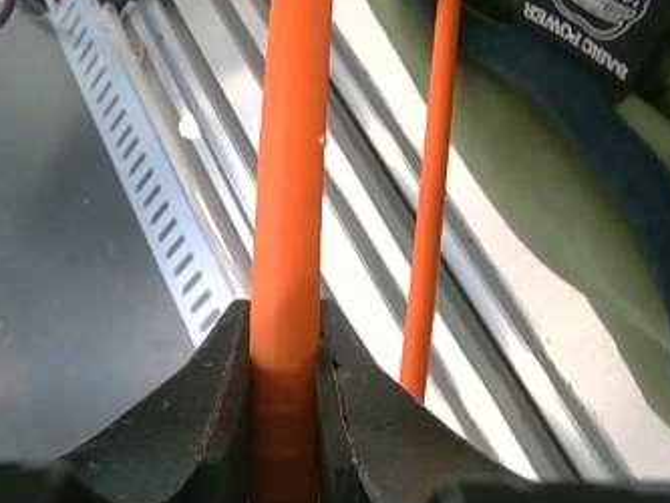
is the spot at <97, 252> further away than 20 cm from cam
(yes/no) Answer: yes
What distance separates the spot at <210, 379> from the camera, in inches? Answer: 4.1
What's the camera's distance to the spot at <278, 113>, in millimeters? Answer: 111
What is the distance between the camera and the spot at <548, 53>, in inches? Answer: 8.4
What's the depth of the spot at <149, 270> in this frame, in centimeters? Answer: 41.7
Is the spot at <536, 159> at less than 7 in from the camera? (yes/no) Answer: no
